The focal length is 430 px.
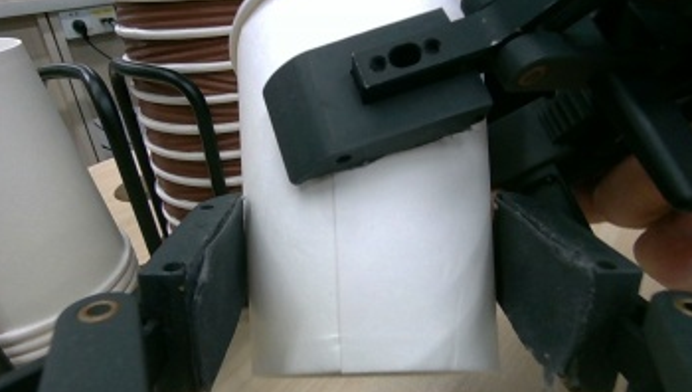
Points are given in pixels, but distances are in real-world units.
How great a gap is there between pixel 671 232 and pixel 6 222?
0.190 metres

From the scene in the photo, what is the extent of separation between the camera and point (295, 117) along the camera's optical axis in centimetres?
7.0

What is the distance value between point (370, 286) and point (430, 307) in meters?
0.013

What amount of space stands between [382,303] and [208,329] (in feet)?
0.121

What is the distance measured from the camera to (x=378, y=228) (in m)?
0.091

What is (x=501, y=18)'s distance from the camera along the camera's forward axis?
65 mm

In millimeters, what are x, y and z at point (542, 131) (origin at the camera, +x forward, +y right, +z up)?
(121, 55, 18)

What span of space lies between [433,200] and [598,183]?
0.065m

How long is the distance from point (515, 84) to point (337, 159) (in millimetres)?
30

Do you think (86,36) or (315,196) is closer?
(315,196)

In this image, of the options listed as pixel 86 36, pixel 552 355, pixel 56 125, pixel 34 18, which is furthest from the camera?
pixel 86 36

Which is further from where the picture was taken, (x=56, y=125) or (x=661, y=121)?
(x=56, y=125)

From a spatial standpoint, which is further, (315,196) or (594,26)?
(315,196)

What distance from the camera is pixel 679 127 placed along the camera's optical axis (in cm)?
7.3

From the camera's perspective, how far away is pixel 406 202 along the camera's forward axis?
9.2 centimetres

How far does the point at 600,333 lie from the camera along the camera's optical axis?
81mm

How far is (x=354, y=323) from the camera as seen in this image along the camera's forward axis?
0.281ft

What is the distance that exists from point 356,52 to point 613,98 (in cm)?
4.5

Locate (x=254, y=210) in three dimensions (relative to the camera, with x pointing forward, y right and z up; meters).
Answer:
(0.106, -0.023, -0.004)

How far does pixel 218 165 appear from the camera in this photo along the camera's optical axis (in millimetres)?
192

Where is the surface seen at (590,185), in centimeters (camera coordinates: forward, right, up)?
(13.4, 7.5, 0.3)

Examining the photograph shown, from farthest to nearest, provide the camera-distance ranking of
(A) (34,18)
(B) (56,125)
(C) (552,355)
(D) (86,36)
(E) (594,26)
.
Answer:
(D) (86,36) → (A) (34,18) → (B) (56,125) → (C) (552,355) → (E) (594,26)

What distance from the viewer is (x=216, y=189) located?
0.651ft
